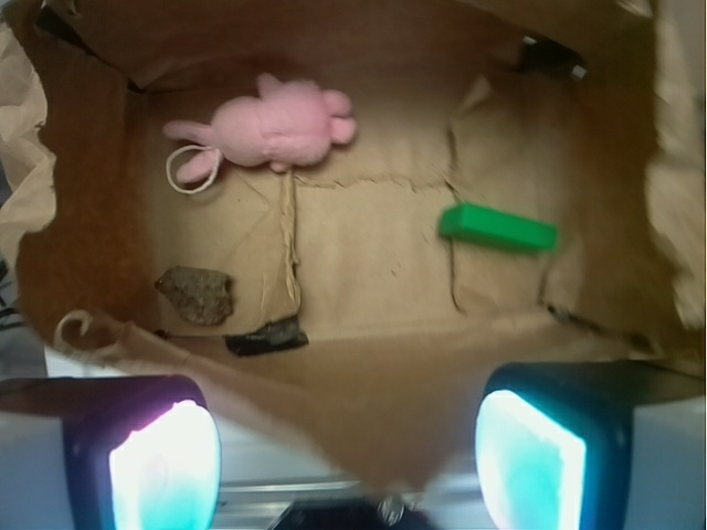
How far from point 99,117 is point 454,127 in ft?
0.692

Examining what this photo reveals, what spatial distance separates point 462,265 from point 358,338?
0.083 metres

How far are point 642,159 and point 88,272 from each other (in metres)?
0.276

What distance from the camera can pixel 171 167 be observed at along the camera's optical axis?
0.217 m

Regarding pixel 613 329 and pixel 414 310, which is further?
pixel 414 310

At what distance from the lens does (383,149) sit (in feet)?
0.779

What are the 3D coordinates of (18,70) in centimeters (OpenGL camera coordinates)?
(-10.4, 6.5, -10.6)

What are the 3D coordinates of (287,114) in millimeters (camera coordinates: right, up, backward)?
(-26, 84, -195)

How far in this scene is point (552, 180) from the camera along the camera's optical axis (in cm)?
22.5

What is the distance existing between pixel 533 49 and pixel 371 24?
10.3cm

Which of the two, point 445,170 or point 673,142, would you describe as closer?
point 673,142

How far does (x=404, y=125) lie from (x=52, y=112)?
193 mm

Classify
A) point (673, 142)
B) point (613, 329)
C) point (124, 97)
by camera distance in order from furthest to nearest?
point (124, 97) > point (613, 329) > point (673, 142)

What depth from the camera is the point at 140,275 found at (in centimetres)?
23.3

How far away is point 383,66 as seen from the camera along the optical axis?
0.228 m

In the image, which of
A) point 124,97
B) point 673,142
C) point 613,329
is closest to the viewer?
point 673,142

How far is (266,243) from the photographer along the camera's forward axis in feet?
0.775

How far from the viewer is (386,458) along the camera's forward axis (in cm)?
12.4

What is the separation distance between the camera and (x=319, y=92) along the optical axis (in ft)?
0.669

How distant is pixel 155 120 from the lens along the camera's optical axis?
234 mm

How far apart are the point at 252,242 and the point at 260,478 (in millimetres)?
162

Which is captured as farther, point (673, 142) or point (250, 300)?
point (250, 300)

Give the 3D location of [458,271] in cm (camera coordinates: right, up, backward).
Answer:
(8.0, -0.1, -23.6)
